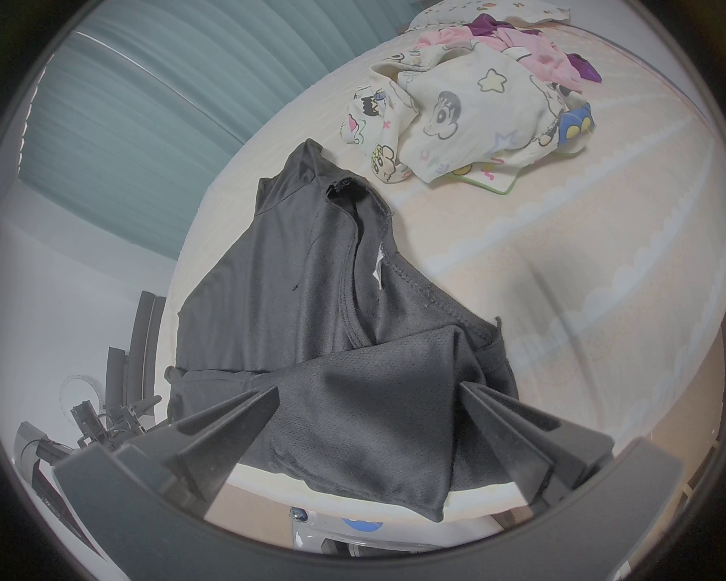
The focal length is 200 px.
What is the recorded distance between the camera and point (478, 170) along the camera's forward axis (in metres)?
0.127

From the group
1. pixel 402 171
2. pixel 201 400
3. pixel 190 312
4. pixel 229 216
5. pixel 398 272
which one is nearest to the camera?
pixel 398 272

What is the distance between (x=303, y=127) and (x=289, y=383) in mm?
554

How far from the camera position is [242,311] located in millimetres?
228

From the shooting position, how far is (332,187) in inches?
6.12

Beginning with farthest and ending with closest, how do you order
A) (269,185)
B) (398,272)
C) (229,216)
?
(229,216)
(269,185)
(398,272)

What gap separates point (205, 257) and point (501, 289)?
59.0 centimetres

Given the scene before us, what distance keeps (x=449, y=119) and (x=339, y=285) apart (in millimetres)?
151

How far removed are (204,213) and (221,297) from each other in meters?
0.710

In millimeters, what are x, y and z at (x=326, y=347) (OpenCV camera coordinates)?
(-28, 43, 145)

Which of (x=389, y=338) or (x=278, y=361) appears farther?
(x=278, y=361)

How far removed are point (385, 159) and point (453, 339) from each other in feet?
0.495

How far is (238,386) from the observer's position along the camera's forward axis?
18.2cm

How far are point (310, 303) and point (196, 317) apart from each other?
33.4 cm

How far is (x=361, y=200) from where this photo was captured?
0.182m

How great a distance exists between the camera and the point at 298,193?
0.249 metres

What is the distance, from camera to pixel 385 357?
0.108m

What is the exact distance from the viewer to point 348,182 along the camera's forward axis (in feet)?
0.524

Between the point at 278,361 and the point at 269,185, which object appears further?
the point at 269,185

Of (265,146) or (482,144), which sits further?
(265,146)

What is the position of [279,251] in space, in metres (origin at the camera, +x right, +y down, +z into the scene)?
(-0.102, -0.048, 0.228)

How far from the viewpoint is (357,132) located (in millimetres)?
189

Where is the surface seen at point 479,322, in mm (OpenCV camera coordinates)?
(67, 18, 102)
